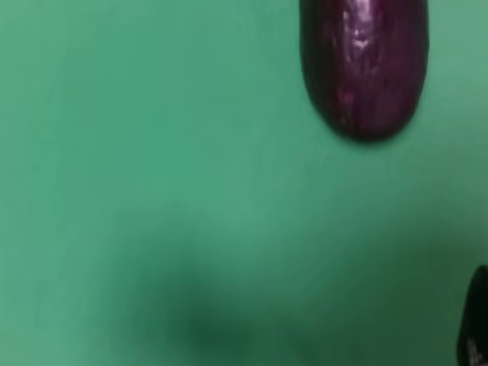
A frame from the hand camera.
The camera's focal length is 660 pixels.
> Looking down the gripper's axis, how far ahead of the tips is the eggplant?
Still 14.3 centimeters.
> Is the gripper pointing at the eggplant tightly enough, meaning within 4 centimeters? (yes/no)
no
